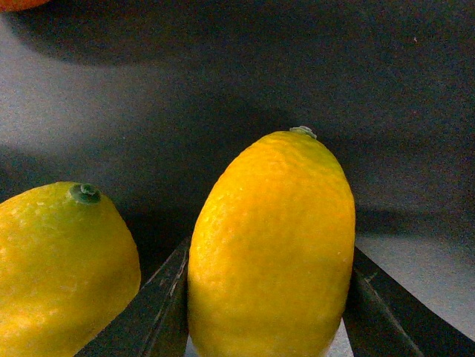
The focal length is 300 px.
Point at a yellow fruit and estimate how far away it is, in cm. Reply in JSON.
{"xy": [272, 241], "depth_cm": 6.9}
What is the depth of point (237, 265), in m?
0.07
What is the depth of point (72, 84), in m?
0.13
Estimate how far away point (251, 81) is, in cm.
11.7
